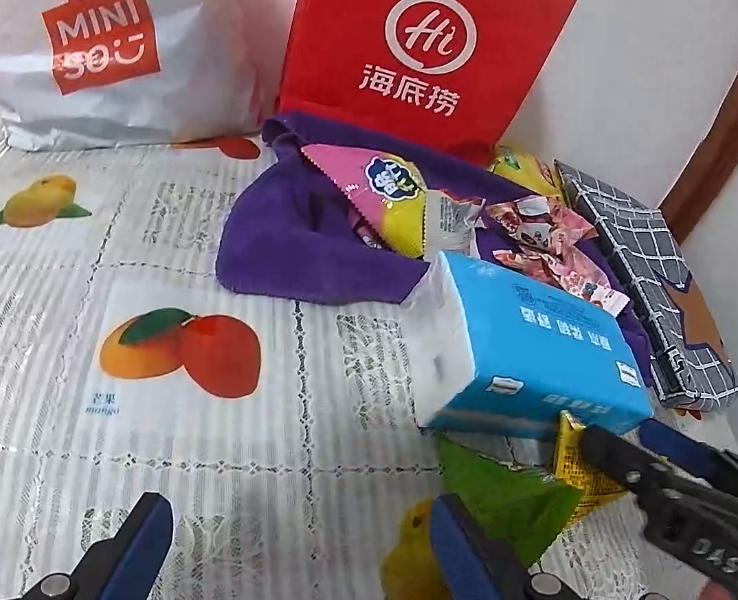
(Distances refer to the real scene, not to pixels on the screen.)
(1) Based on this photo, what's the distance between the spot at pixel [237, 425] and the spot at pixel [594, 467]? Answer in a sentence.
Solution: In the real scene, the spot at pixel [237, 425] and the spot at pixel [594, 467] are separated by 0.173 m, point to point.
(2) Estimate depth: the spot at pixel [376, 533]. Answer in a sentence.
Solution: From where the picture was taken, the spot at pixel [376, 533] is about 0.166 m away.
(3) camera to the spot at pixel [451, 441] distance pls
Answer in a sentence.
Solution: From the viewpoint of this photo, the spot at pixel [451, 441] is 0.211 m away.
(4) Does the spot at pixel [165, 476] sit beyond the 0.09 m mark from the camera? Yes or no?
Solution: yes
